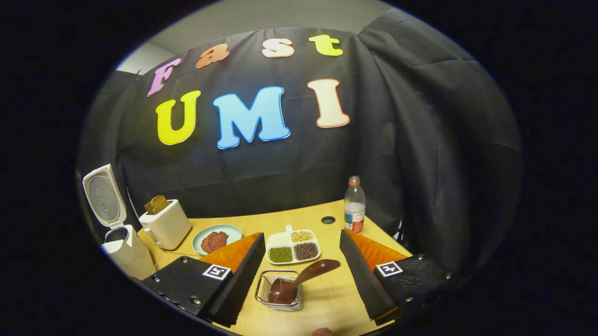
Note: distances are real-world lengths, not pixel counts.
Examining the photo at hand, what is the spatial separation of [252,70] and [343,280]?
982 mm

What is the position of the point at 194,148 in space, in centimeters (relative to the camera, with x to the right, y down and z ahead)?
(-50.8, -12.2, 59.1)

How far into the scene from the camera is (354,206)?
0.377 m

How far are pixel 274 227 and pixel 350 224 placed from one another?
11.46 inches

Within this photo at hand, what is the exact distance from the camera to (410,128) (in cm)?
47.7

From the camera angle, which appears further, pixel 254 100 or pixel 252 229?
pixel 254 100

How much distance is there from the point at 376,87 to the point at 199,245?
3.565 ft

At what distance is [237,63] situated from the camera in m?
0.551

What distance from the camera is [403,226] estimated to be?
0.602m

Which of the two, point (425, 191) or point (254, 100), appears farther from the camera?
point (254, 100)

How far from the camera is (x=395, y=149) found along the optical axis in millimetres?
586

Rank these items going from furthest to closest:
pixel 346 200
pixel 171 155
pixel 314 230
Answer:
pixel 171 155 > pixel 314 230 > pixel 346 200

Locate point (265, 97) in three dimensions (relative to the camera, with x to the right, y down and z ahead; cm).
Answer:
(-15.7, -38.3, 60.7)

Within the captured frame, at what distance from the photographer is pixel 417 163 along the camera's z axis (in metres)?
0.470

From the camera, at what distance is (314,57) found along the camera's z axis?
592 mm

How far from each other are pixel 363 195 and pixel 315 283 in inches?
11.37

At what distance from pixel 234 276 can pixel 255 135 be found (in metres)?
0.640

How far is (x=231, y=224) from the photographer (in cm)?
56.7

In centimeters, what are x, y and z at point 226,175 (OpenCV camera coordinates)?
(-34.0, 2.5, 64.0)

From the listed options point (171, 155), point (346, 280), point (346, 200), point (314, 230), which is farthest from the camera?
point (171, 155)

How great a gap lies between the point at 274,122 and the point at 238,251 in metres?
0.626

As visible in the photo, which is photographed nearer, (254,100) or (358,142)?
(254,100)

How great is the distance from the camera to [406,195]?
22.25 inches
